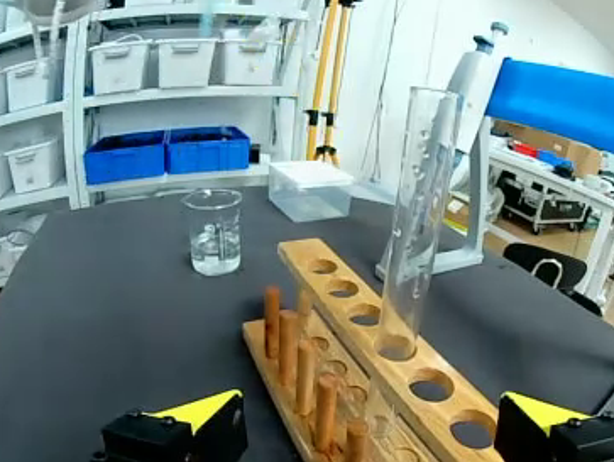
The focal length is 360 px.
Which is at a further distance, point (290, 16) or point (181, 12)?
point (290, 16)

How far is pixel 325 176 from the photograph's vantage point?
561mm

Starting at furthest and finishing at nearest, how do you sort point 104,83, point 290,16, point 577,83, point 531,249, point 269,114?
point 269,114, point 290,16, point 104,83, point 531,249, point 577,83

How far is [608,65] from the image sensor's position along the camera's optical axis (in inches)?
137.14

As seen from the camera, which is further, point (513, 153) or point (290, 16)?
point (513, 153)

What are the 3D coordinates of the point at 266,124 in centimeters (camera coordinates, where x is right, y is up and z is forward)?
(-28.8, 71.2, 231.6)

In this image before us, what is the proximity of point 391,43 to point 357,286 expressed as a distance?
2.689 m

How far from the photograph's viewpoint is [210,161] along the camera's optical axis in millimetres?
1679

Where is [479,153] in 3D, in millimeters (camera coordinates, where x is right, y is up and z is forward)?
(196, 96, 375)

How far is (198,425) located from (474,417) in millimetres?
119

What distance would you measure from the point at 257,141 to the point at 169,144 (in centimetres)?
85.4

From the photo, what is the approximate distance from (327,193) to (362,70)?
219.7 cm

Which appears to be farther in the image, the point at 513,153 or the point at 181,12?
the point at 513,153

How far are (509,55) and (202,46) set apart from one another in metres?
2.965

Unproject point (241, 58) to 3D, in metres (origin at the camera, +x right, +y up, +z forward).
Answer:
(-0.344, 0.825, 1.557)

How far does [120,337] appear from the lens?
11.37 inches

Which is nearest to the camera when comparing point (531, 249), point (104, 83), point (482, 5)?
point (531, 249)

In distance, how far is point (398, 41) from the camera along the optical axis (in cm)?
241.8

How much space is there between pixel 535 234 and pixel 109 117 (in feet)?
11.564

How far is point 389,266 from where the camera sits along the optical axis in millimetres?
154

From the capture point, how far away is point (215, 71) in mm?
1606

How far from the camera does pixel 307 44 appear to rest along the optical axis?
168.5 centimetres

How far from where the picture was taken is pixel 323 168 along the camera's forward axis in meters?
0.605
